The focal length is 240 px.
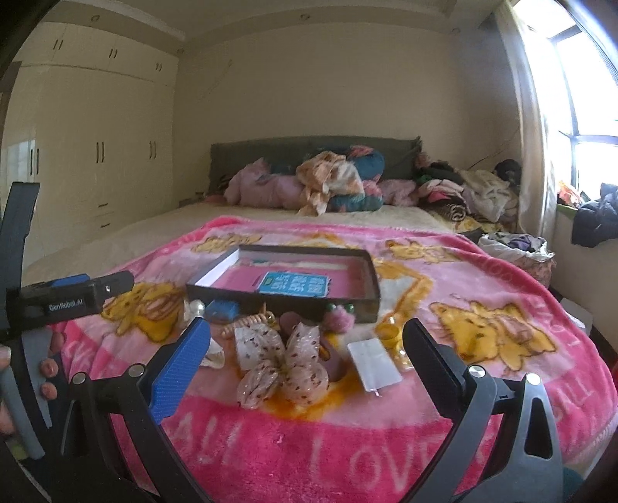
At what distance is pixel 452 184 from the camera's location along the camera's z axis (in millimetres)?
1469

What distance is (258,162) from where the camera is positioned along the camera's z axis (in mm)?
2077

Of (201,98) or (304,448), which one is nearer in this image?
(304,448)

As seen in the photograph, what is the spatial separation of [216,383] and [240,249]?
0.375m

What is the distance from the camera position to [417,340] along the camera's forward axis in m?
0.095

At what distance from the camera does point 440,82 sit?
5.674 feet

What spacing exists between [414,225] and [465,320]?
0.801m

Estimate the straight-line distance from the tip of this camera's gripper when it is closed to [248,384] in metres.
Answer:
0.119

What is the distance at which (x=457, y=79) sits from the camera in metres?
1.654

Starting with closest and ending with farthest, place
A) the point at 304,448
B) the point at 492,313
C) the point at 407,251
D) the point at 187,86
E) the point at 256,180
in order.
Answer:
1. the point at 304,448
2. the point at 492,313
3. the point at 407,251
4. the point at 256,180
5. the point at 187,86

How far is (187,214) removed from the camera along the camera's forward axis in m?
1.390

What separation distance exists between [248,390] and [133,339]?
0.201 metres

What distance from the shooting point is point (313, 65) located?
6.447ft

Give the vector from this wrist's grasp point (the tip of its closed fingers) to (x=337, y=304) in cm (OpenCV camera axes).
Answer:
(3.9, 2.9, 17.9)

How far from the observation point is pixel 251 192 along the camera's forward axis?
5.195 feet

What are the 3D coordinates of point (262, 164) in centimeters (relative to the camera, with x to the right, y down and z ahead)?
(-41.1, -83.2, 206.2)

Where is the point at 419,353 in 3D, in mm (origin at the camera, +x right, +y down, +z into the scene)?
(50, 44, 91)

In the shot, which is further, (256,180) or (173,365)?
(256,180)

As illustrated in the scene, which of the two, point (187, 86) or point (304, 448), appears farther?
point (187, 86)

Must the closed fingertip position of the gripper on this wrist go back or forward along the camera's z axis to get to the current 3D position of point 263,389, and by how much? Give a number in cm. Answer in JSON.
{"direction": "forward", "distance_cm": 6.4}

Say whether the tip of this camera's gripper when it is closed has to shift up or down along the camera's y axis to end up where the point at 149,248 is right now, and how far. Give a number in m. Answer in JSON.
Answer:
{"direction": "up", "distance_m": 0.059}

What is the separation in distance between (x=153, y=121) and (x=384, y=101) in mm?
2658

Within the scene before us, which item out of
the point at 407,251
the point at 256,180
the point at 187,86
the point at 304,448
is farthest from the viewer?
the point at 187,86

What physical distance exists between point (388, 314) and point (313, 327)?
0.148 metres

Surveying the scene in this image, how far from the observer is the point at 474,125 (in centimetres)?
177.3

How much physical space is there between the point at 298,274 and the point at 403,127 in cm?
225.0

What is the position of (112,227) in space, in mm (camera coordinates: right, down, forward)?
(-2011, -276, 1840)
